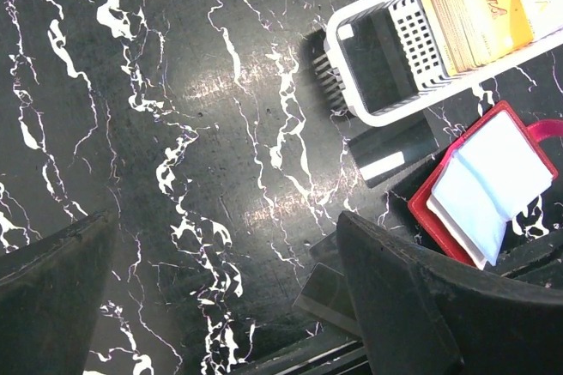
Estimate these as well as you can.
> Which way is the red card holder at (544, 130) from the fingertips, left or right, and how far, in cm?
32.5 cm to the right
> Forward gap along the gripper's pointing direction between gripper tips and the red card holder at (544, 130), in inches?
7.6 in
